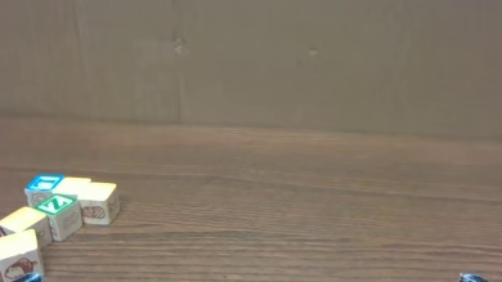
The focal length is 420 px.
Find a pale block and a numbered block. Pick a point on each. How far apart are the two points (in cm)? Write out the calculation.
Pale block: at (27, 218), depth ≈ 37.3 cm
Numbered block: at (16, 250), depth ≈ 33.5 cm
Difference across the image ≈ 2.2 cm
Depth difference = 37.3 - 33.5 = 3.8 cm
Total distance = sqrt(difference across the image^2 + depth difference^2) = sqrt(2.2^2 + 3.8^2) = 4.4 cm
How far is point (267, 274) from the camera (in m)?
0.354
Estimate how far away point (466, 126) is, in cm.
59.8
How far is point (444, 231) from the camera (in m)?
0.408
